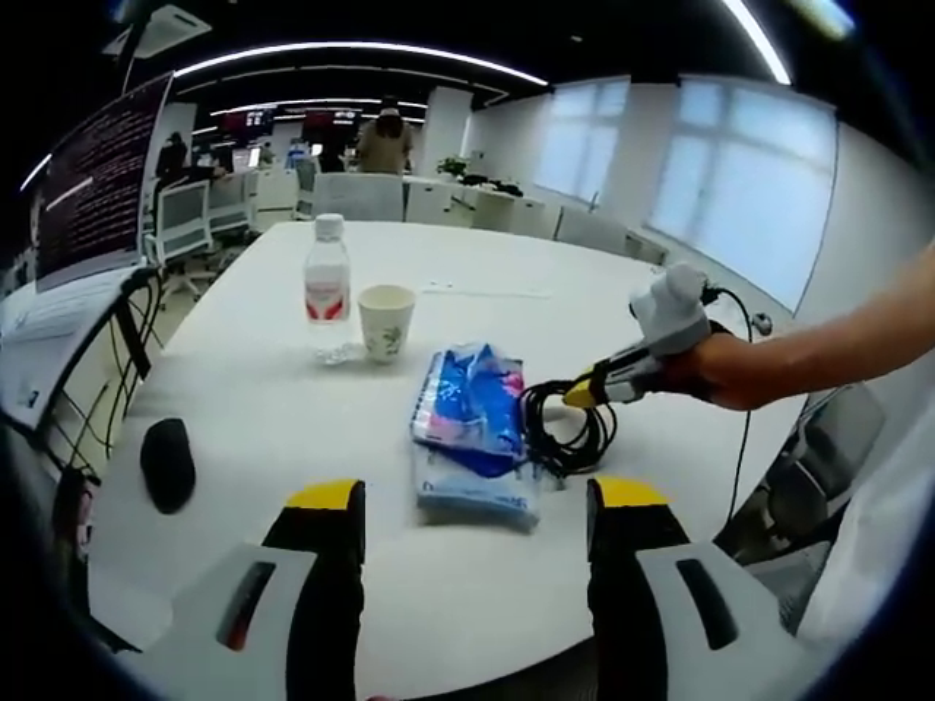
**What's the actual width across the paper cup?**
about 2.2 in

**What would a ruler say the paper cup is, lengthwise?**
about 3.7 in

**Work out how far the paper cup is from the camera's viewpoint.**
about 13.2 in

